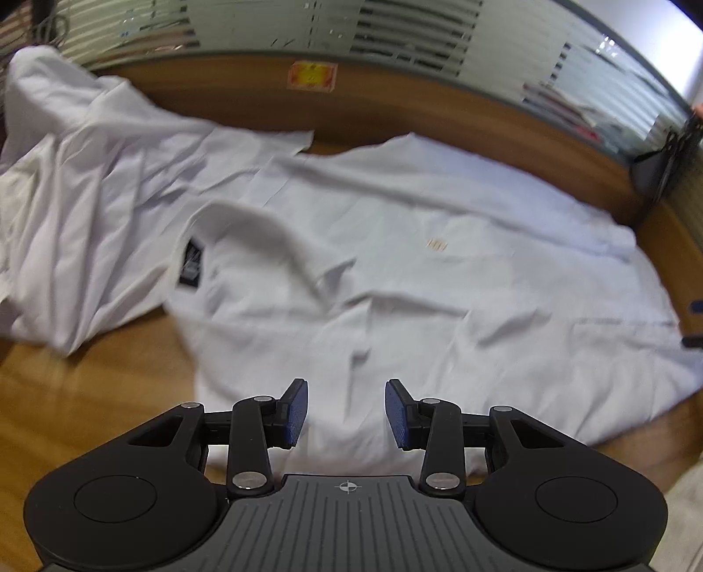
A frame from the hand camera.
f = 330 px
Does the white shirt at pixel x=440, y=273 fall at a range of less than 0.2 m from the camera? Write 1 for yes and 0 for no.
0
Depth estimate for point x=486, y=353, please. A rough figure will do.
approx. 0.27 m
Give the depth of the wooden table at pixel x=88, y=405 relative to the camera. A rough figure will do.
approx. 0.19 m
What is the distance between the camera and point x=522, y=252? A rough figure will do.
approx. 0.37 m
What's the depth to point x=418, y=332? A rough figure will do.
approx. 0.28 m
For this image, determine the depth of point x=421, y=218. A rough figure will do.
approx. 0.37 m
